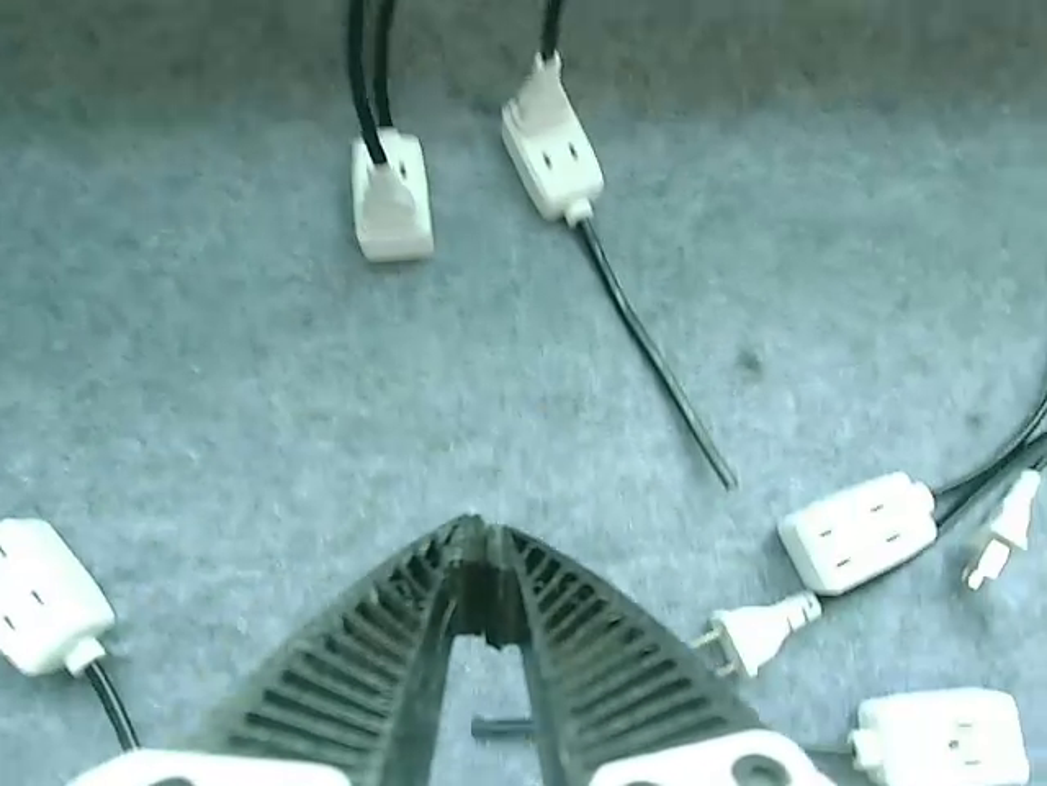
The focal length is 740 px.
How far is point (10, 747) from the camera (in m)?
0.246
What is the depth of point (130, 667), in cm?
25.5
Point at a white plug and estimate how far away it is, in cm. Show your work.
Pixel: (56, 613)
Edges: (57, 533), (57, 670)
Size in pixels = 670 - 533 = 137 px
Actual size ~ 4.6 cm
Depth = focal length * actual size / size in pixels = 740 * 4.6 / 137 = 24.8 cm
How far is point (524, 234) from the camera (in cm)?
31.2
